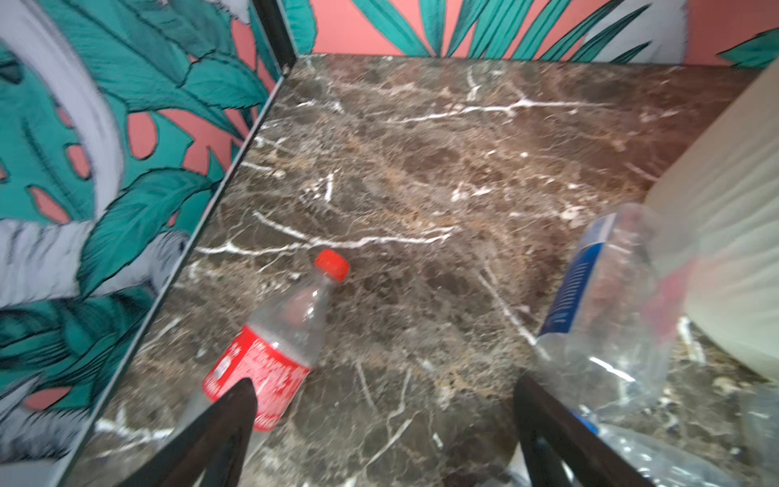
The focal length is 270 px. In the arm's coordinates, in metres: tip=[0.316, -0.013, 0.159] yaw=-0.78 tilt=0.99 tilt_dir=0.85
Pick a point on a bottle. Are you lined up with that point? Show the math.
Bottle: pixel (272, 354)
Going straight down, the gripper lands at: (396, 398)
Error right in the picture ≈ -0.085 m
Error up in the picture ≈ 0.026 m
Picture right, in the arm's axes = (cos(yaw), sin(yaw)) = (cos(-0.78), sin(-0.78)) = (0.711, -0.703)
Picture up, in the arm's axes = (-sin(yaw), cos(yaw)) = (0.703, 0.711)
Move = error right × picture right + error up × picture up = -0.085 × (0.711, -0.703) + 0.026 × (0.703, 0.711) = (-0.042, 0.078) m
New position = tip + move = (0.316, -0.013) + (-0.042, 0.078) = (0.274, 0.065) m
Distance to move = √((-0.042)² + 0.078²) = 0.089 m
Lined up (within 0.02 m)? 0.089 ≥ 0.02, so no
